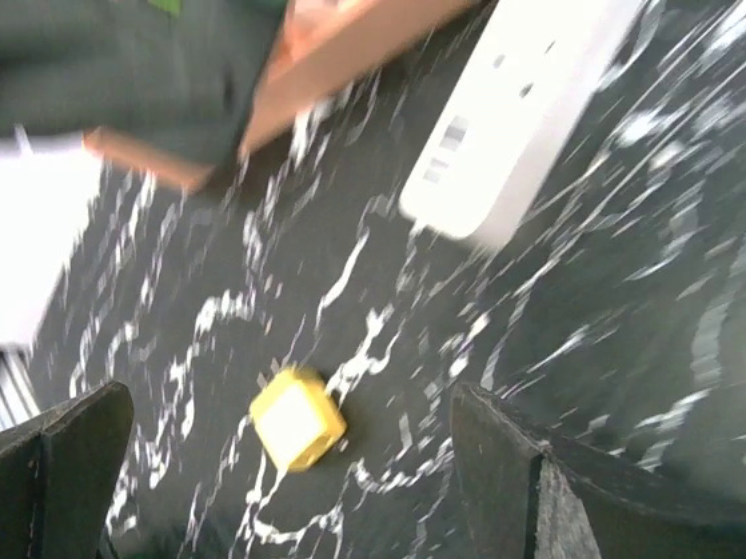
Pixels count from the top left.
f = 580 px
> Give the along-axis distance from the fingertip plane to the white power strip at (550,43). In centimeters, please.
16.9
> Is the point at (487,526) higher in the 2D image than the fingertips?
no
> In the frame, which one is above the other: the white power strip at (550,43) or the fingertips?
the white power strip at (550,43)
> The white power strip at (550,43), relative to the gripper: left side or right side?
right
